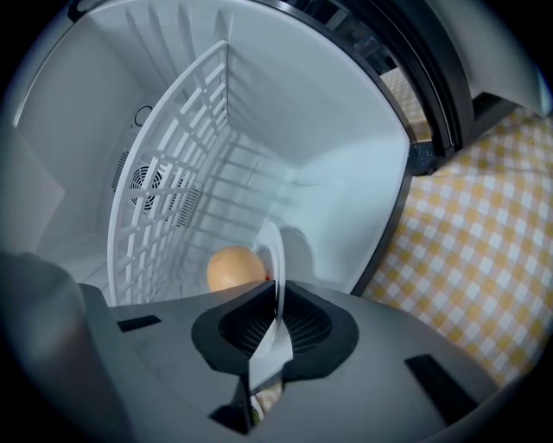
- camera depth of point 295,243: 16.3 cm
- nearer to lens (point 236,115 / point 367,160): point 367,160
- straight-line distance point 295,243 to the bun near 235,268: 8.0 cm
